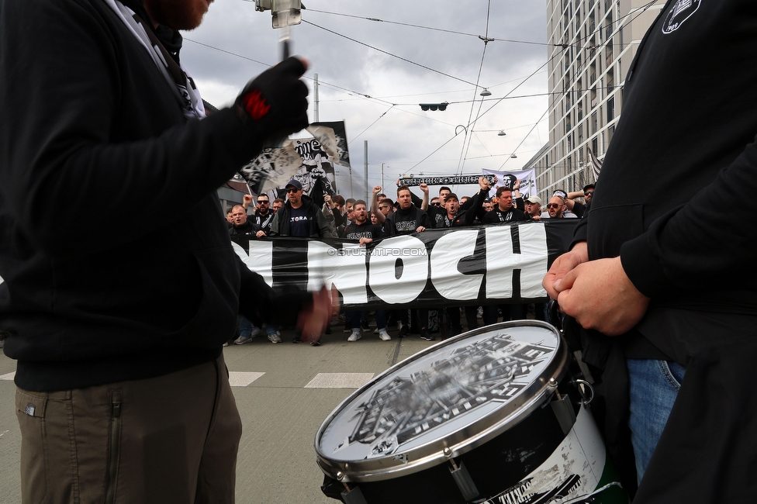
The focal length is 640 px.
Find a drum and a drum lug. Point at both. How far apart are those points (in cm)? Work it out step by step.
Drum: at (471, 427), depth ≈ 90.4 cm
Drum lug: at (461, 478), depth ≈ 90.6 cm
Difference in the image plane ≈ 7.3 cm
Depth difference = 90.6 − 90.4 = 0.2 cm
Straight-line distance = √(difference in the image plane² + depth difference²) = √(7.3² + 0.2²) = 7.3 cm
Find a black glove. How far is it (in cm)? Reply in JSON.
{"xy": [276, 100], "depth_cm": 74.6}
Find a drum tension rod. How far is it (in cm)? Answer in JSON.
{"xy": [561, 408], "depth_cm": 93.1}
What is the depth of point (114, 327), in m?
0.811
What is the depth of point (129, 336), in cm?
81.8
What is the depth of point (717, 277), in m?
0.778
